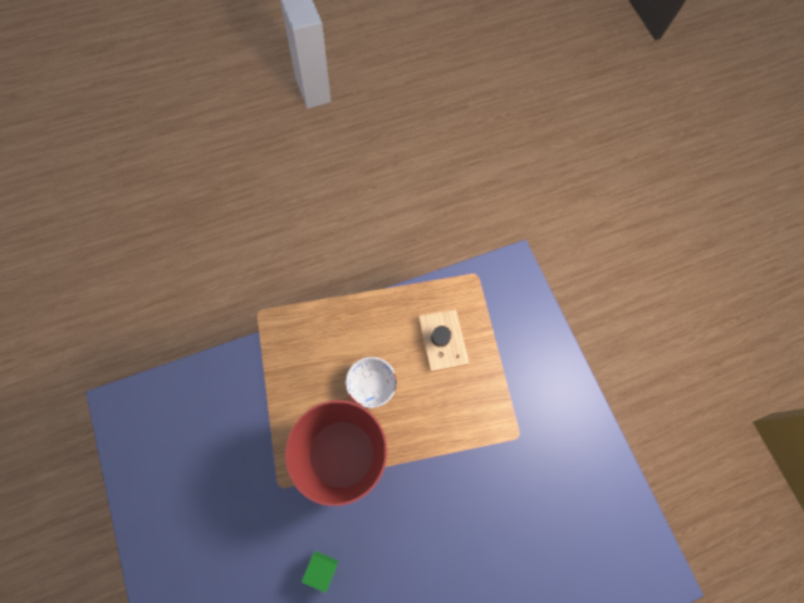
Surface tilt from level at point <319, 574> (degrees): 0
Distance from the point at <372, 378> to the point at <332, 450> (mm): 163
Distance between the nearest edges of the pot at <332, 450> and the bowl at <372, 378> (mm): 24
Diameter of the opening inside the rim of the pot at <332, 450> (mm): 165
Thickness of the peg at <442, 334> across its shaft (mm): 41
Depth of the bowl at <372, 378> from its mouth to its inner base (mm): 39
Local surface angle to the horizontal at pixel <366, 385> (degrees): 0
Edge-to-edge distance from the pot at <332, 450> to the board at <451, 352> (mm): 171
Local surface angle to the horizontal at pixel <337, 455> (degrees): 0
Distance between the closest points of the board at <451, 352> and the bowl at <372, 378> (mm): 77
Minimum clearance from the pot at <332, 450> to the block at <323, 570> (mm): 102
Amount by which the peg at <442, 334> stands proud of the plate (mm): 28
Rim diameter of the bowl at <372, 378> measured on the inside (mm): 95
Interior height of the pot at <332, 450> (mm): 146
